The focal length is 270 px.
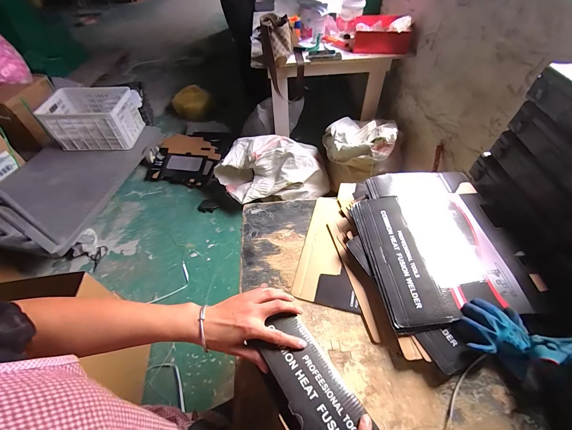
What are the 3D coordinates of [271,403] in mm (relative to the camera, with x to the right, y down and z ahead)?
(-28, 362, 527)

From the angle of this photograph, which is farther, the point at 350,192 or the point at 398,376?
the point at 350,192

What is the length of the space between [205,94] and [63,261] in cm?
168.2

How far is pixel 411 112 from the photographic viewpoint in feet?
5.045

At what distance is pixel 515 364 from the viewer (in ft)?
1.828

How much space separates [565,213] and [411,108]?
3.627 feet

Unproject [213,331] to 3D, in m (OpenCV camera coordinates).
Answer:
(-0.108, 0.172, 0.407)

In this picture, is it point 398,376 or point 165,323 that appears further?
point 398,376

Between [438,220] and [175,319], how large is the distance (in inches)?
26.23

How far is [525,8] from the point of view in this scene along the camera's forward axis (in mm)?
848

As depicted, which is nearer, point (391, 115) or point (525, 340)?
point (525, 340)

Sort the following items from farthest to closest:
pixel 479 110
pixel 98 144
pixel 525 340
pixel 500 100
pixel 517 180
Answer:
1. pixel 98 144
2. pixel 479 110
3. pixel 500 100
4. pixel 517 180
5. pixel 525 340

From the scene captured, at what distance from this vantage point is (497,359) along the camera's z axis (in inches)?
22.39

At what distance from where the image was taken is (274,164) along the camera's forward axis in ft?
5.643

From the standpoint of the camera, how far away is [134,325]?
38.5 cm

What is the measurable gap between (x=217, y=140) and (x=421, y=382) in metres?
2.011

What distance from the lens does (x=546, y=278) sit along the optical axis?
605 mm

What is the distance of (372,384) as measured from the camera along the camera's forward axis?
21.81 inches

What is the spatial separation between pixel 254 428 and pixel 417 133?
150.9 cm

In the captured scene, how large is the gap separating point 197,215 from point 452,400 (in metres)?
1.644

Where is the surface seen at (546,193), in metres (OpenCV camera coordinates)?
(0.631, -0.053, 0.666)

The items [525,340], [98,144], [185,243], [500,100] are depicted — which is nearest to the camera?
[525,340]

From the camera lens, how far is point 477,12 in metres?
1.052
